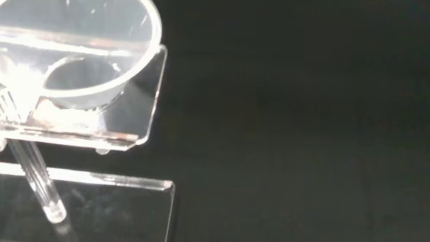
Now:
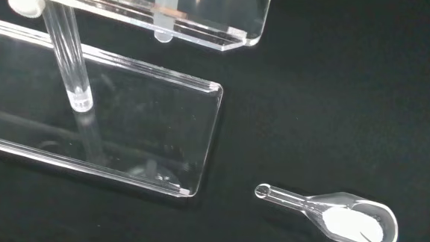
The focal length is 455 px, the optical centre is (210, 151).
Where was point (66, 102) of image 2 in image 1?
[44, 217]
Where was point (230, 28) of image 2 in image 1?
[128, 135]
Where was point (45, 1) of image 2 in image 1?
[7, 139]
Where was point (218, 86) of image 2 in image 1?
[171, 183]
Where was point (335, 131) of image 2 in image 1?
[275, 203]
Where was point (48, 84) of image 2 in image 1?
[30, 205]
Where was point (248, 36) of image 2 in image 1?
[139, 138]
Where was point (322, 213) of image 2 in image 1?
out of view
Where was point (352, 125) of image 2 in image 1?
[289, 196]
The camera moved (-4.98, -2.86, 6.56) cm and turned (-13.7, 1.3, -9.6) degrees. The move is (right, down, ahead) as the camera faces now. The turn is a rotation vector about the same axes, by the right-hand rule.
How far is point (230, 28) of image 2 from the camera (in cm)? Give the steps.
Match in image 1: (128, 135)
Lens distortion: small
With the camera's turn undone = (128, 135) rotated by (13.7, -1.3, 9.6) degrees = (127, 8)
Disparity in x = 127 − 230 = -103 px
Pixels from centre = 127 − 210 = -83 px
Depth = (focal length × move right − pixels from centre × move ahead) / disparity = (455 × (-4.98) − (-83) × 6.56) / (-103) = (-2265.9 − (-544.48)) / (-103) = -1721.42 / (-103) = 16.7 cm
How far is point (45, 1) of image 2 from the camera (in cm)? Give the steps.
Match in image 1: (7, 139)
Lens distortion: small
With the camera's turn undone = (7, 139) rotated by (13.7, -1.3, 9.6) degrees = (-1, -10)
Disparity in x = -1 − 45 = -46 px
Pixels from centre = -1 − 210 = -211 px
Depth = (focal length × move right − pixels from centre × move ahead) / disparity = (455 × (-4.98) − (-211) × 6.56) / (-46) = (-2265.9 − (-1384.16)) / (-46) = -881.74 / (-46) = 19.2 cm
